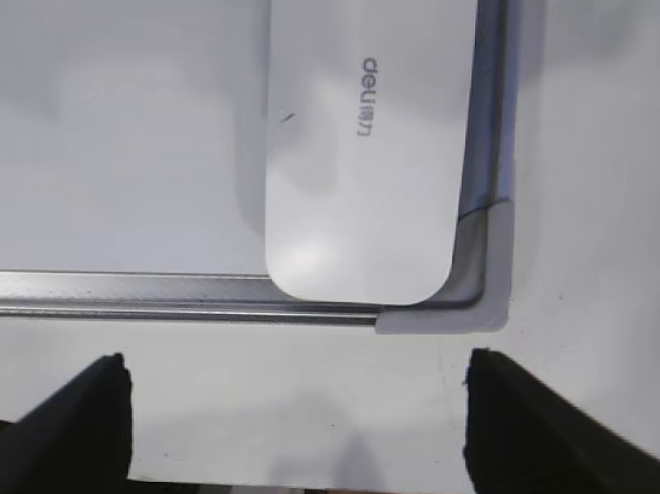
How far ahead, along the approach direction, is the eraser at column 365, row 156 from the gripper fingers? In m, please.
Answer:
0.081 meters
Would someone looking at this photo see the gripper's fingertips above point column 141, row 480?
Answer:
Yes
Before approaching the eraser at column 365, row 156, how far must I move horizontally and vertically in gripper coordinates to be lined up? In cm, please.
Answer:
Right by 2.3 centimeters, then up by 2.8 centimeters
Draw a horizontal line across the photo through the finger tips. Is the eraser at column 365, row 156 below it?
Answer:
No
